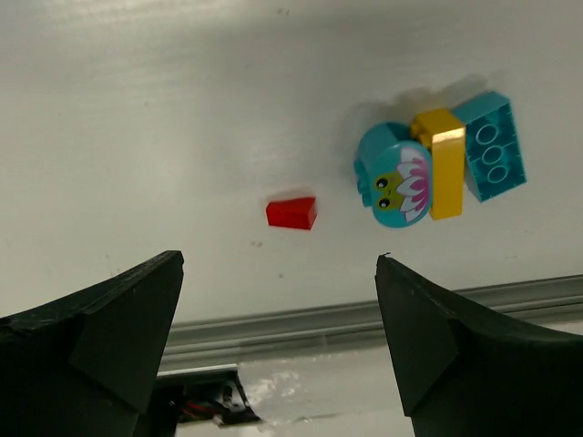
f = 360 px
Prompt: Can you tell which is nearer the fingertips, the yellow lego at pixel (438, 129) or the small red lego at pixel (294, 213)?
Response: the small red lego

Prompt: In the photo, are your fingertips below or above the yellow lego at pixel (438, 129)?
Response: below

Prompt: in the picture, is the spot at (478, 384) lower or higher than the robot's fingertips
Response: lower

